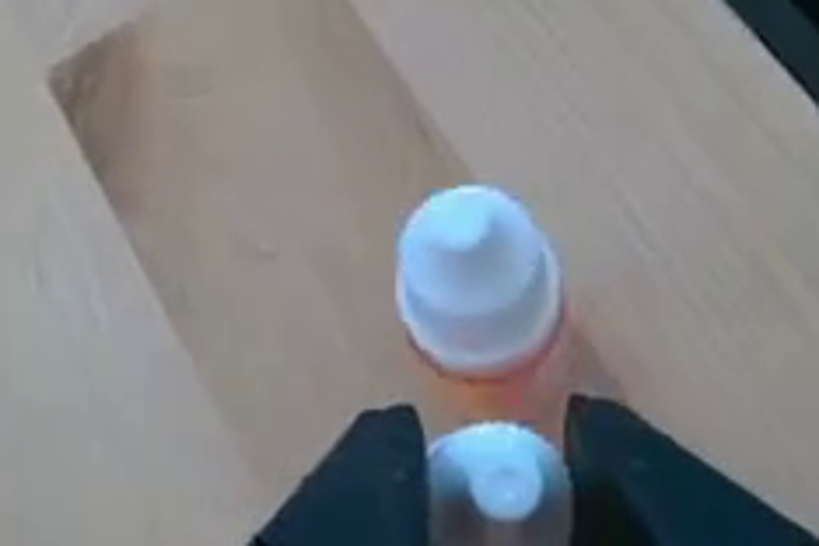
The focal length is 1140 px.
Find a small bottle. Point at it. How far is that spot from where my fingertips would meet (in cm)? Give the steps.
Where the fingertips would meet: pixel (482, 435), depth: about 11.0 cm
Small bottle: pixel (481, 271), depth: about 10.6 cm
Ahead = object depth - fingertip depth = 10.6 - 11.0 = -0.4 cm
Right of the fingertips: about 0.0 cm
Down from the fingertips: about -1.6 cm
Straight-line distance = sqrt(ahead^2 + right^2 + down^2) = sqrt((-0.4)^2 + 0.0^2 + (-1.6)^2) = 1.6 cm
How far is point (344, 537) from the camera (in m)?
0.077
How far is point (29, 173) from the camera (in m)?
0.176
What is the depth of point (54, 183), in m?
0.175
